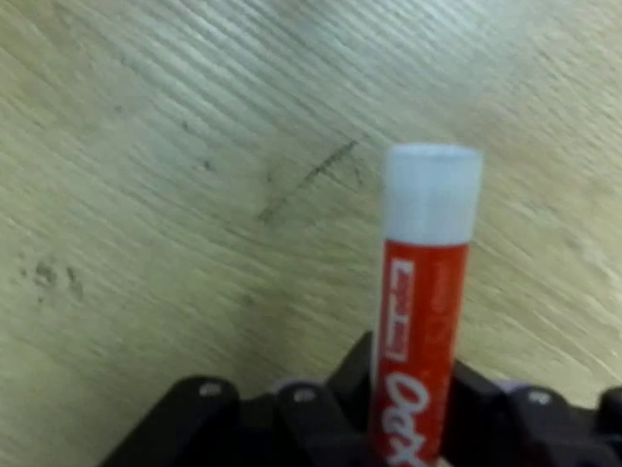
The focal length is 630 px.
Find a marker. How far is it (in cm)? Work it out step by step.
Location: (431, 170)
Edge pixels: (377, 320), (456, 325)
Size in the image = sqrt((456 - 377)**2 + (325 - 320)**2) = 79 px
True size ~ 1.6 cm
Depth = focal length * true size / size in the image = 630 * 1.6 / 79 = 12.8 cm
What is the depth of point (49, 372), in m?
0.222
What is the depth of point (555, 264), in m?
0.228
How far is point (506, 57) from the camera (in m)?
0.217
